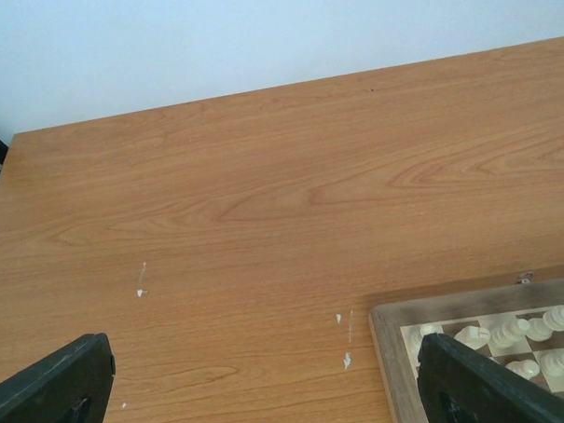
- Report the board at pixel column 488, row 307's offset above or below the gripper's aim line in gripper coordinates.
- Down 121 mm
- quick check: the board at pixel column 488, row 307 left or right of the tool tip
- Right
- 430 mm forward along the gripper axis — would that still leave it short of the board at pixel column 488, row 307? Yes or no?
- No
